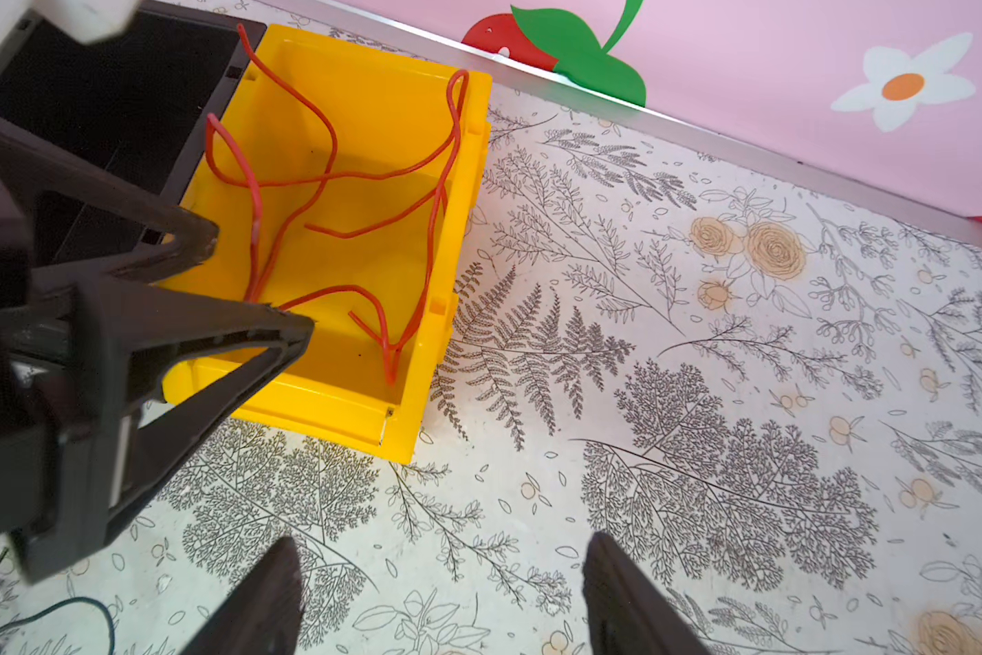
Ignoring left-right and up-down, how far ahead of the fingers along the tool axis is the yellow bin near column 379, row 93?
20.8 cm
Alignment to the yellow bin, two components please: lateral and vertical.
3.1 cm to the left; 6.8 cm up
